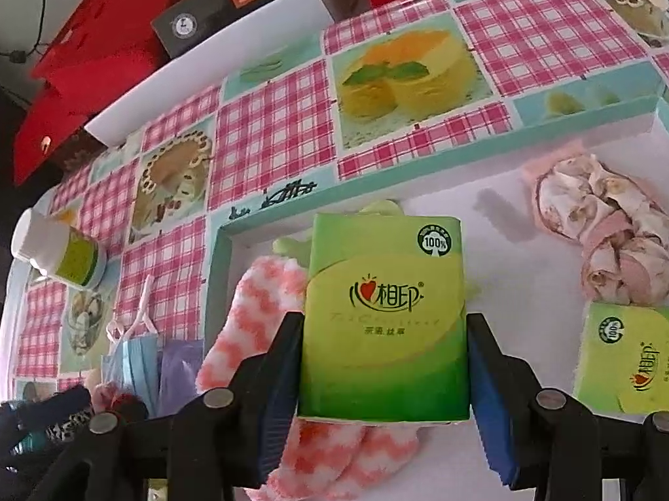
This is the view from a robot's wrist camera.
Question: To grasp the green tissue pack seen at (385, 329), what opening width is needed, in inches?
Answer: 1.7 inches

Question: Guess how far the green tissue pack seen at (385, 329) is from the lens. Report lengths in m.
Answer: 0.105 metres

